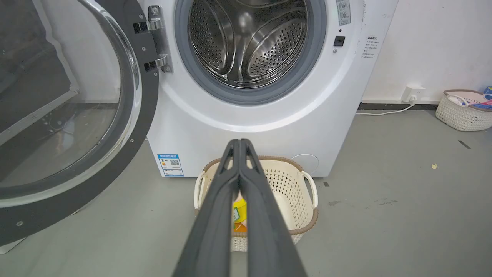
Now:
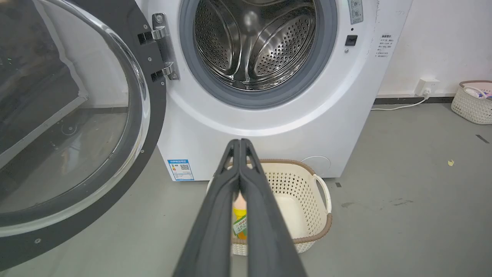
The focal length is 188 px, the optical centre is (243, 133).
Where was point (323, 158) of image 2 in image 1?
[311, 156]
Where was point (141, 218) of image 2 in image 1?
[127, 213]
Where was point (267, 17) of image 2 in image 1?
[261, 19]
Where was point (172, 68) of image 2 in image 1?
[165, 60]
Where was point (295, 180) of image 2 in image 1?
[284, 177]
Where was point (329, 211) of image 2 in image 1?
[315, 205]
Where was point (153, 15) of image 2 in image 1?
[149, 7]
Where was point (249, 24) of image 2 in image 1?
[243, 25]
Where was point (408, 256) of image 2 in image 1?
[392, 253]
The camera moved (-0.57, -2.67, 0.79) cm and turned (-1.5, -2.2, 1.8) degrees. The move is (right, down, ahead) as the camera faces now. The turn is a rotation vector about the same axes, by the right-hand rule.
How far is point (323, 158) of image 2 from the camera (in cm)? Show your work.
In image 1: (311, 156)
Lens distortion: small
Corrected for the turn = (311, 156) rotated by (1.5, 2.2, -1.8) degrees = (320, 149)
Shift in y = 149 - 158 = -9 px, too small to triangulate
Depth ≈ 59.9 cm
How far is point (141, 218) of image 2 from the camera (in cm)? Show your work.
In image 1: (127, 213)
Lens distortion: small
Corrected for the turn = (127, 213) rotated by (1.5, 2.2, -1.8) degrees = (140, 209)
Shift in y = 209 - 218 = -9 px, too small to triangulate
Depth ≈ 61.0 cm
